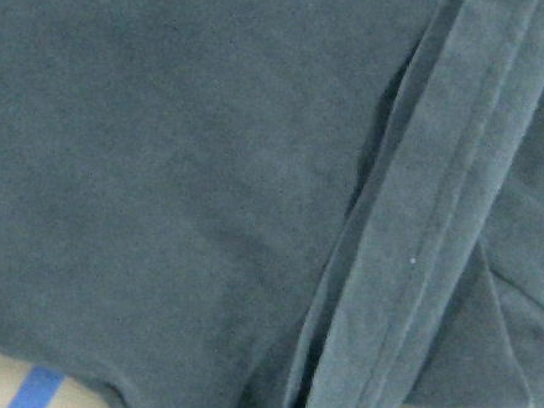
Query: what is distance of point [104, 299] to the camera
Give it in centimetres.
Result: 16.6
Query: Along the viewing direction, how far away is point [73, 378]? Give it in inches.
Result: 7.0
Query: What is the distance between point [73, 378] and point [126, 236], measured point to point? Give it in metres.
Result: 0.049
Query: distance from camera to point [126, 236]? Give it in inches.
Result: 6.6
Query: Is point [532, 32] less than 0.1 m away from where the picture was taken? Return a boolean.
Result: False
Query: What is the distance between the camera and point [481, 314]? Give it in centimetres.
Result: 18.2
